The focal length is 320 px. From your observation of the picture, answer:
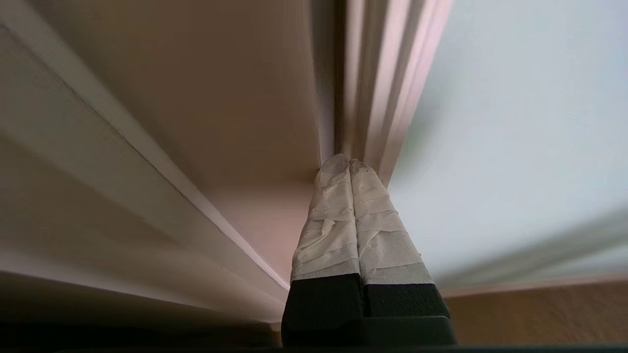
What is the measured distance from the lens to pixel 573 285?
762 mm

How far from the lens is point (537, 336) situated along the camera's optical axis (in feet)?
2.374

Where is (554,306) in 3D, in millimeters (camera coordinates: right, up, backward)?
(567, -297, -748)

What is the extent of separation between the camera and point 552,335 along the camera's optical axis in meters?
0.723

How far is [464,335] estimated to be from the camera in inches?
28.82

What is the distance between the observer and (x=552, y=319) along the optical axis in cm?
73.7

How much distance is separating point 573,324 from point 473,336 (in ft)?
0.766

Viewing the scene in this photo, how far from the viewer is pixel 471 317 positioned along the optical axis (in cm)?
74.7

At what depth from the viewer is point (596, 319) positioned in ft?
2.403

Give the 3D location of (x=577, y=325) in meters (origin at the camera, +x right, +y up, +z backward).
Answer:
(0.603, -0.334, -0.729)

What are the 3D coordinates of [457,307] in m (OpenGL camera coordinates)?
(0.339, -0.303, -0.758)

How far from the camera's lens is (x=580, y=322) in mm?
731

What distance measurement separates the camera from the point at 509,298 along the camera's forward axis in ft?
2.495
